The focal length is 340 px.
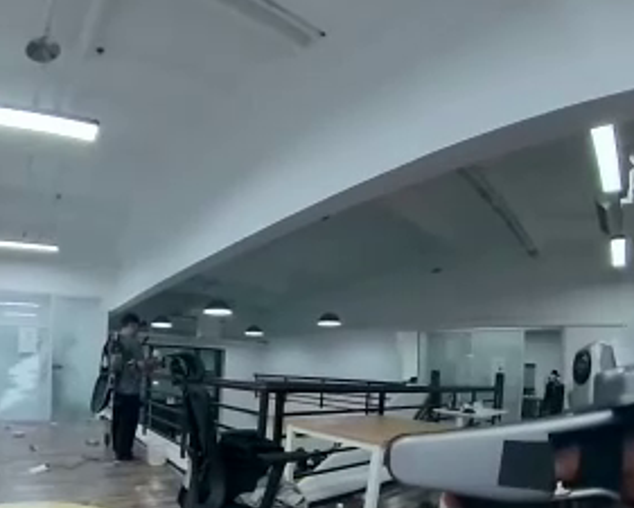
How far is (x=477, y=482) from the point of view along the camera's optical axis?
13.6 cm

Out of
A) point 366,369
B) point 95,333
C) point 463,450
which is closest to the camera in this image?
point 463,450

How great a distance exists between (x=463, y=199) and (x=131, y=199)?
4.69 meters

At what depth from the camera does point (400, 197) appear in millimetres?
5078

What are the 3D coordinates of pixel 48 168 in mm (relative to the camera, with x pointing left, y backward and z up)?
(3295, -3726, 1416)

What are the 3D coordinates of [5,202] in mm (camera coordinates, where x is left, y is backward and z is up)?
(4606, -4070, 1248)

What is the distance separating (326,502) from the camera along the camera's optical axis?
7.999ft

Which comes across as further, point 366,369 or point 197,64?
point 366,369

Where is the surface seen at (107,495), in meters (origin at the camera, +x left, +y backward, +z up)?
(1.513, -1.811, -1.828)

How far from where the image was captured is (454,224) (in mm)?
5731

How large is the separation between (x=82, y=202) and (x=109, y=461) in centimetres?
404.9

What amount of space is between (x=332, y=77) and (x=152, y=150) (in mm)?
2497

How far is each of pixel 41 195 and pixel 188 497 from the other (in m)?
5.14

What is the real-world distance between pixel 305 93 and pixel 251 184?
2.604ft

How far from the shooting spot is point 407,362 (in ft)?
24.93

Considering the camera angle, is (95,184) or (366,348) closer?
(95,184)

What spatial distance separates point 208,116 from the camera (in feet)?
11.75

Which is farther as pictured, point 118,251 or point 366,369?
point 366,369

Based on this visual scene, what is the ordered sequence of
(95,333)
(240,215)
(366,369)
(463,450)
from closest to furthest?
(463,450), (240,215), (95,333), (366,369)

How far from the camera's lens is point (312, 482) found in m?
2.60

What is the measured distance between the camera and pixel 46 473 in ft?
6.29

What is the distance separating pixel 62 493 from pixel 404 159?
3.24m

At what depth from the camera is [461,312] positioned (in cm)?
707.9
